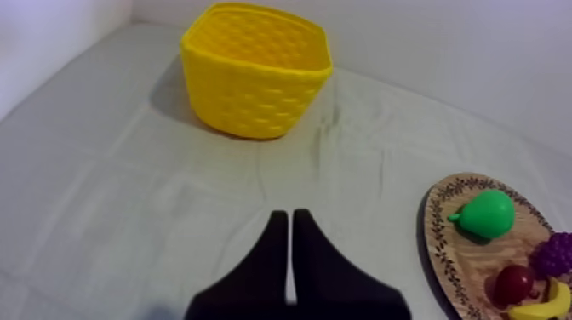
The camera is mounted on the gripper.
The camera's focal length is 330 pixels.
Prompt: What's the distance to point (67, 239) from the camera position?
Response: 274 mm

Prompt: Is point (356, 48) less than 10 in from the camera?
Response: no

